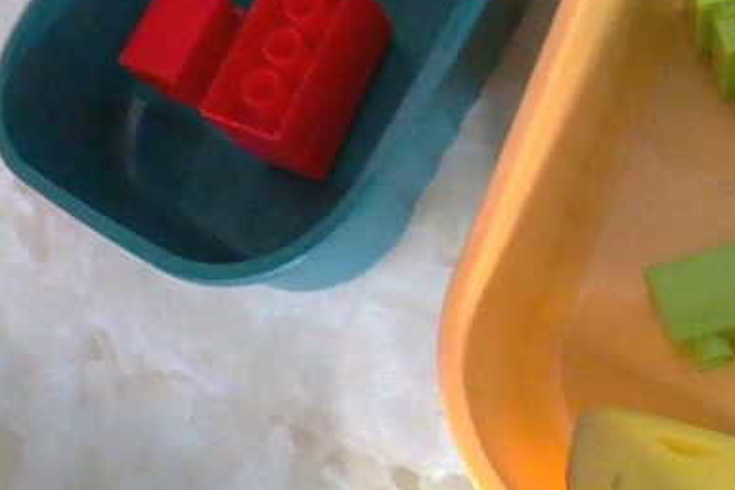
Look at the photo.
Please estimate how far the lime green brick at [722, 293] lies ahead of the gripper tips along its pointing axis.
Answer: 7.8 cm
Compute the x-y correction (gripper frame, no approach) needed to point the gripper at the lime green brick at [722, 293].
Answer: Right 10.7 cm, down 3.3 cm
